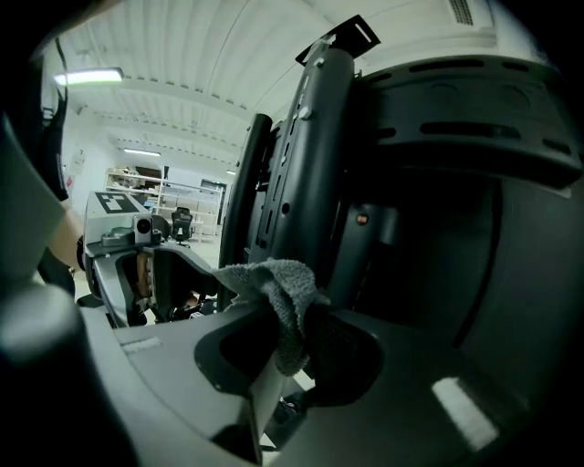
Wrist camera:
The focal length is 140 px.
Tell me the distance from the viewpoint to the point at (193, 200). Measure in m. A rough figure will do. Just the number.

4.0

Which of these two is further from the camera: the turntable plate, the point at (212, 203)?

Not visible

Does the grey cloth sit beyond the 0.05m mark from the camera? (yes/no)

Yes

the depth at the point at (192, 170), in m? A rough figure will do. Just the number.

3.8

